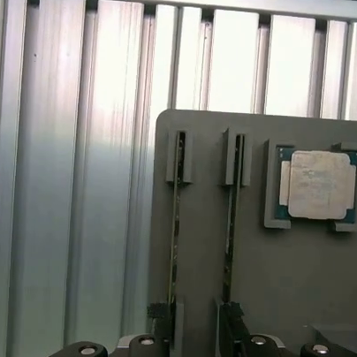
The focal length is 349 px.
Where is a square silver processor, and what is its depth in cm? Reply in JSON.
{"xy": [320, 184], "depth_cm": 22.1}
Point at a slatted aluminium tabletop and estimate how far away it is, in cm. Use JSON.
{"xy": [30, 212], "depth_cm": 23.7}
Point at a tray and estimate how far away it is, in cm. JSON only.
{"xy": [294, 292], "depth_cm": 23.5}
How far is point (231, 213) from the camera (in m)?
0.221
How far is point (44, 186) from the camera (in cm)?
23.7
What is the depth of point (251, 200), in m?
0.233
